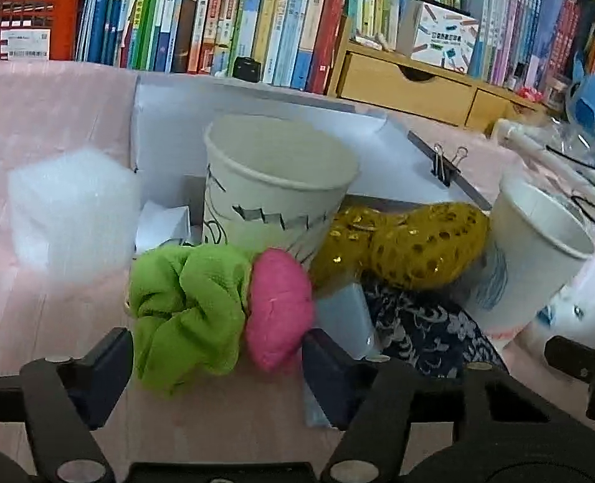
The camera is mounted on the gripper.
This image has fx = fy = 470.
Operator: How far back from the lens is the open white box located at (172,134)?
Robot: about 39.9 centimeters
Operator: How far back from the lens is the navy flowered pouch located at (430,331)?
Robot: about 22.6 centimeters
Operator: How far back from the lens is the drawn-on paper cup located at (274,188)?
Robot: about 18.9 centimeters
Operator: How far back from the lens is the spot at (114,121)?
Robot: about 39.9 centimeters
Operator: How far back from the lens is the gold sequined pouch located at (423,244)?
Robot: about 22.3 centimeters
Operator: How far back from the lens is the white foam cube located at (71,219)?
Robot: about 18.8 centimeters
